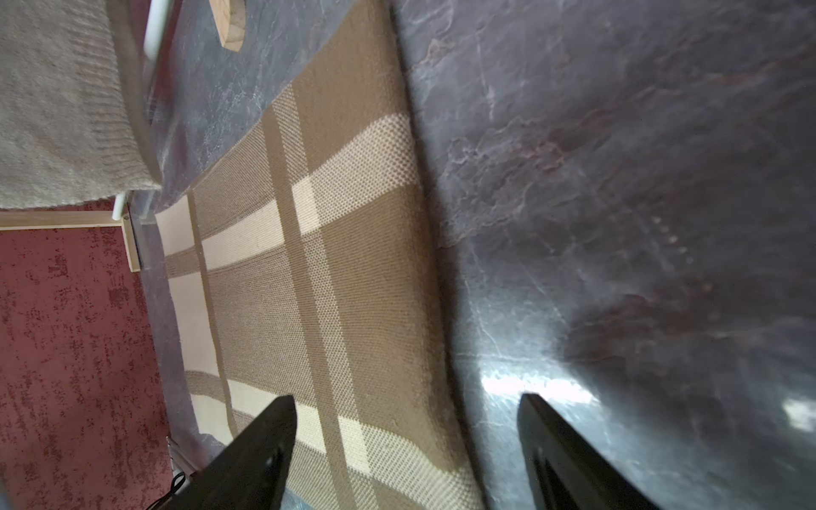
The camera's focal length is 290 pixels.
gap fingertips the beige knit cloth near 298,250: 13 cm
